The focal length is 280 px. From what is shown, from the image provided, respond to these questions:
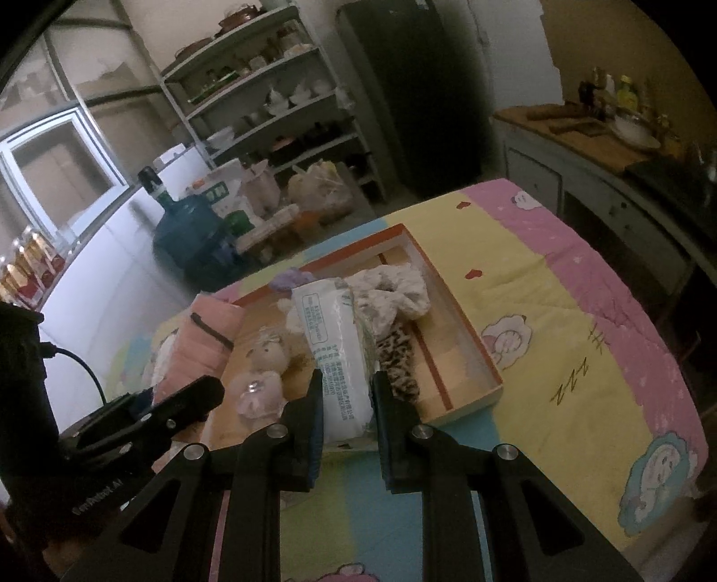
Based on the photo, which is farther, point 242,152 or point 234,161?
point 242,152

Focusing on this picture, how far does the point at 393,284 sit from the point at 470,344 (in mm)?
99

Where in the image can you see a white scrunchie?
(395, 287)

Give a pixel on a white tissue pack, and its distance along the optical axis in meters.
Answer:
(334, 354), 0.107 meters

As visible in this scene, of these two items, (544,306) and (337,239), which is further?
(337,239)

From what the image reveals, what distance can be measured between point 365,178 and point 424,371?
6.210 ft

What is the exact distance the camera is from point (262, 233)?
944 millimetres

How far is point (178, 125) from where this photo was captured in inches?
51.80

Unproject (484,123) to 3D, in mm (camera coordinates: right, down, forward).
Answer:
(911, -1264, 1443)

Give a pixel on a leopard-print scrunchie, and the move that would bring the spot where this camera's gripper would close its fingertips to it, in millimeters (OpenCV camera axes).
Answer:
(399, 358), offset (36, 5, 87)

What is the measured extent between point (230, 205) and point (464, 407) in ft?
4.219

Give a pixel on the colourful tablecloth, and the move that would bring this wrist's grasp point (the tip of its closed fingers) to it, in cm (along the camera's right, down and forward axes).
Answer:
(560,314), offset (19.1, -3.0, 7.3)

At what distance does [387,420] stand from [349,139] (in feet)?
6.510

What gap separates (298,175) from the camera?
1104 mm

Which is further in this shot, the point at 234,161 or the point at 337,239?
the point at 234,161

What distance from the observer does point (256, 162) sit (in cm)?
163.5

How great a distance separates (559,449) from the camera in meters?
0.140

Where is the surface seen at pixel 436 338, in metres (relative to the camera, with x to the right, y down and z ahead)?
(0.076, 0.029, 0.242)

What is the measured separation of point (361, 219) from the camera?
949 mm

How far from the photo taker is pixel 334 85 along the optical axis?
1330 millimetres

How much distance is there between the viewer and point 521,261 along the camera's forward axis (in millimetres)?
255

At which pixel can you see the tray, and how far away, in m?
(471, 340), 0.212 m
